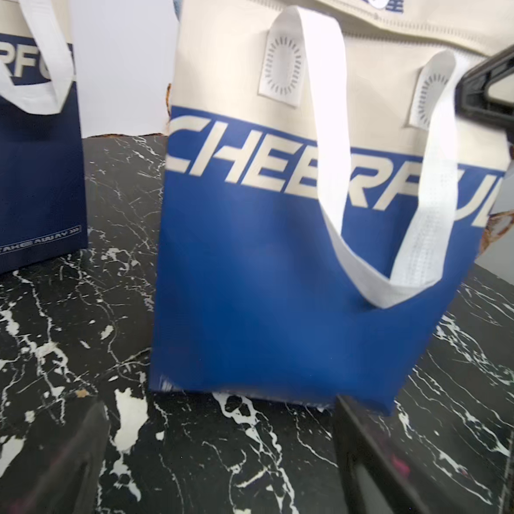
<question>A gripper heading camera-left to come level with the white handle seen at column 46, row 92 halts here. Which error is this, stopped short or overshot?</question>
<answer>stopped short</answer>
<question>Splitting the image down the middle, would the right piece hold less or more of the white handle than the left piece?</question>
<answer>less</answer>
